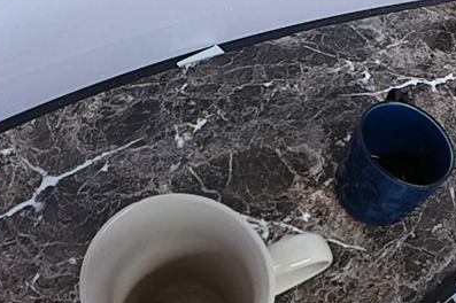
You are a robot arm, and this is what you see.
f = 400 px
From the image, estimate how long the dark blue mug @ (400, 157) really is. Give it in millimeters. Format: JSON Answer: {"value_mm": 115}
Identify whichever of the cream ceramic mug @ (180, 280) and the dark blue mug @ (400, 157) lies farther from the camera. Format: JSON Answer: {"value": "dark blue mug"}
